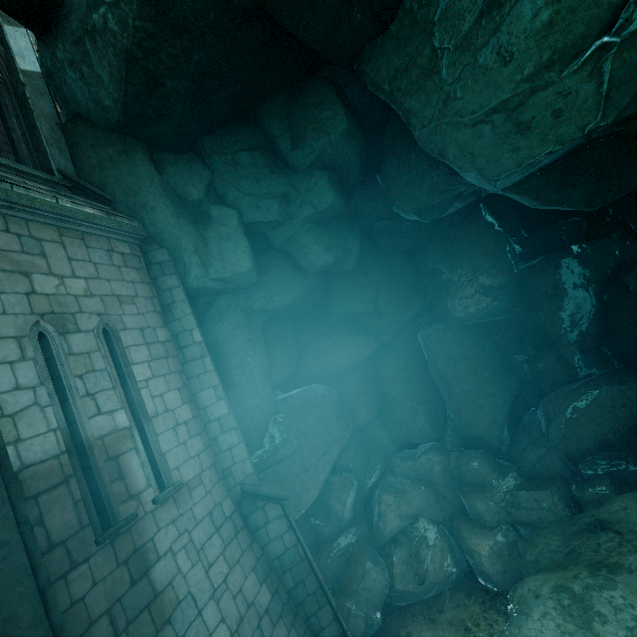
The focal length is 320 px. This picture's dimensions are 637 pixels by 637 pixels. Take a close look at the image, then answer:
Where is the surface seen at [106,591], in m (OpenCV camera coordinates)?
(-2.65, 3.41, 3.97)

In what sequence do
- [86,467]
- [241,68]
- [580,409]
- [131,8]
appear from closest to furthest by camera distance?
[86,467] < [131,8] < [241,68] < [580,409]

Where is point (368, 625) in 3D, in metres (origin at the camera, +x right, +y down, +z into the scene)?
(1.70, 10.39, 10.77)

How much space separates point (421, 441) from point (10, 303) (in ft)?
45.8

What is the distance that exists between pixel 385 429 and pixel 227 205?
1129 centimetres

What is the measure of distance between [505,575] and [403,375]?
757 cm

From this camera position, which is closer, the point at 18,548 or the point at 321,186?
the point at 18,548

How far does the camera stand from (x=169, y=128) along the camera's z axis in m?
6.78

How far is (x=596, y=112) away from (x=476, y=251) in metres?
9.13

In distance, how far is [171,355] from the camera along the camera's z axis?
6.53 meters

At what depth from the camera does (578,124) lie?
4910mm

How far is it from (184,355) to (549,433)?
1303cm

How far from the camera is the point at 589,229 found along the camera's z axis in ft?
42.3

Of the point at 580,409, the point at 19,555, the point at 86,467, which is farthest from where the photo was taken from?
the point at 580,409

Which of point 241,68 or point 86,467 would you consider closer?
point 86,467

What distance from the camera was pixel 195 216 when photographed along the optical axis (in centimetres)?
749

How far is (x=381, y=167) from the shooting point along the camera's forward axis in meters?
10.2

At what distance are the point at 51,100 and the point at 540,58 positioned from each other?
993 cm

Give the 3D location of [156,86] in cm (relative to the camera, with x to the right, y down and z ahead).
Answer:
(-298, -428, 586)

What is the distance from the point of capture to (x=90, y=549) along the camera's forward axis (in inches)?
158

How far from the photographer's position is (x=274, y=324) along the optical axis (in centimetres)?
1023

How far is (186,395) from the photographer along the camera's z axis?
6441 mm

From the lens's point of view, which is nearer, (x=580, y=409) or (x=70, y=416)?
(x=70, y=416)
